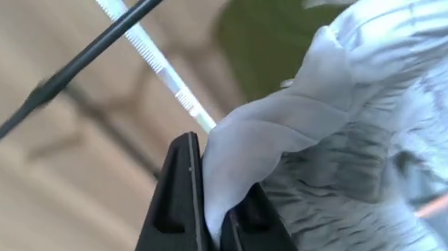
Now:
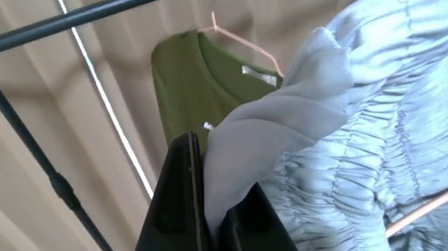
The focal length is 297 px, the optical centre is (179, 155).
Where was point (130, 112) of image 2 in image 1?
[205, 96]
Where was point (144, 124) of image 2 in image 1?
[222, 104]
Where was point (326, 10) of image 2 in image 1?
out of view
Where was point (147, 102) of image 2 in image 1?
[219, 82]
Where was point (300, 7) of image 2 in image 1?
out of view
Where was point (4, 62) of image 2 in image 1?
[86, 82]
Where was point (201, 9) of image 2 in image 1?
out of view
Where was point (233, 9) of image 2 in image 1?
out of view
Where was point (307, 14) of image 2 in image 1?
out of view
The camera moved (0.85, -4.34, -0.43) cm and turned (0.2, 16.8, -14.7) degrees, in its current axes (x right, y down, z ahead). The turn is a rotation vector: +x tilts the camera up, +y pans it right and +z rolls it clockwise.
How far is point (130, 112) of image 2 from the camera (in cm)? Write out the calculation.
Same point in image 1: (205, 96)
Lens distortion: small
Without the rotation = (205, 96) rotated by (-0.2, -16.8, 14.7) degrees = (132, 94)
Disparity in y = 94 − 112 = -18 px
Pixels from centre = 94 − 155 = -61 px
Depth = (focal length × move down − pixels from centre × move ahead) ÷ disparity = (297 × (-4.34) − (-61) × (-0.43)) ÷ (-18) = (-1288.98 − 26.23) ÷ (-18) = -1315.21 ÷ (-18) = 73.1 cm
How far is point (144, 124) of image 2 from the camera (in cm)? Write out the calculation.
Same point in image 1: (222, 104)
Lens distortion: small
Without the rotation = (222, 104) rotated by (-0.2, -16.8, 14.7) degrees = (147, 107)
Disparity in y = 107 − 124 = -17 px
Pixels from centre = 107 − 155 = -48 px
Depth = (focal length × move down − pixels from centre × move ahead) ÷ disparity = (297 × (-4.34) − (-48) × (-0.43)) ÷ (-17) = (-1288.98 − 20.64) ÷ (-17) = -1309.62 ÷ (-17) = 77.0 cm
